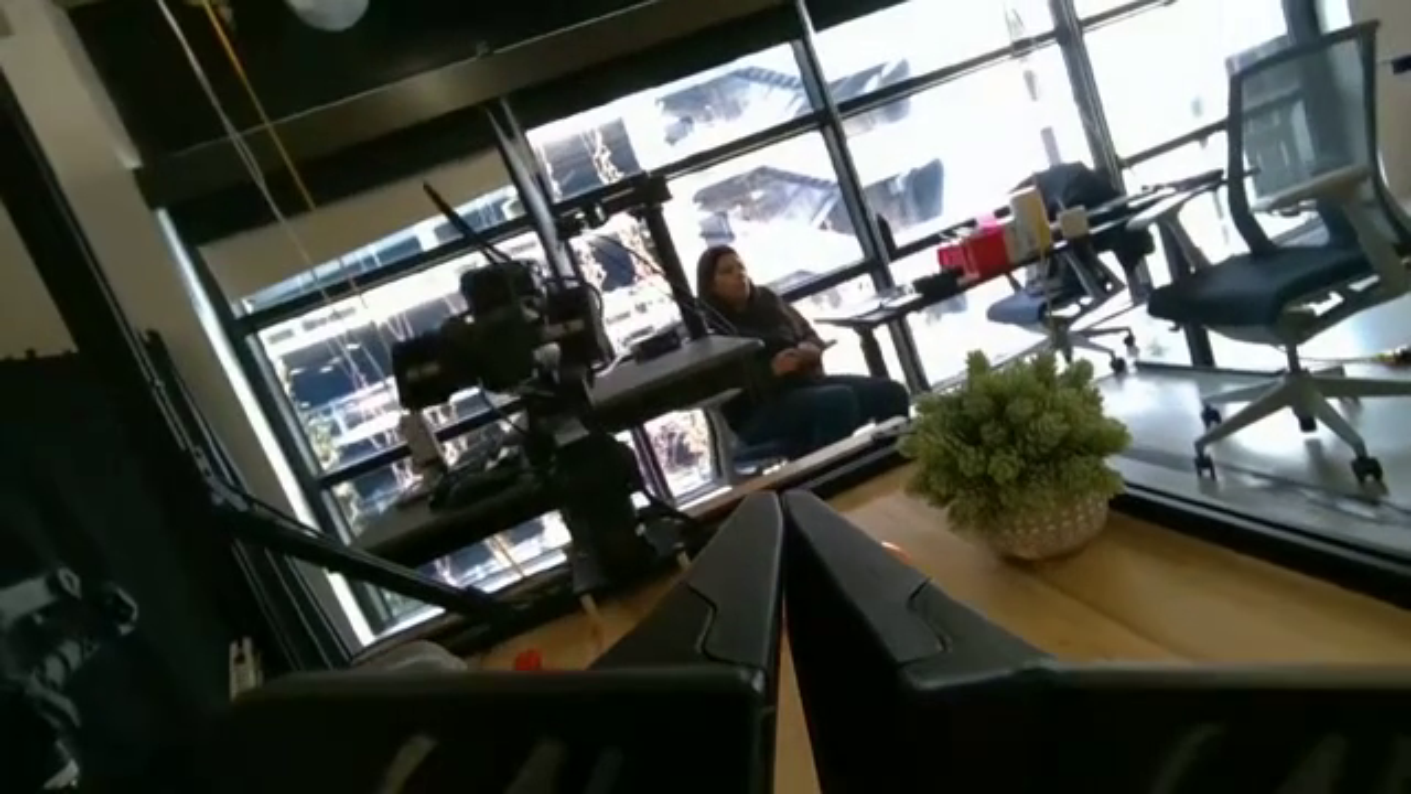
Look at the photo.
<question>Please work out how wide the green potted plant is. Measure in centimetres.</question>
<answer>13.7 centimetres</answer>
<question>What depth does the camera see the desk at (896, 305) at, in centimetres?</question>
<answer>294.6 centimetres</answer>
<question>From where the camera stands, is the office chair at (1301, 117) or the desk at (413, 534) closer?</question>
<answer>the desk</answer>
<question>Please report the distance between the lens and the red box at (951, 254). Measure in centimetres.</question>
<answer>305.0 centimetres</answer>
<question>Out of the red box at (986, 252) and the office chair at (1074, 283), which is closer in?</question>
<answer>the red box</answer>
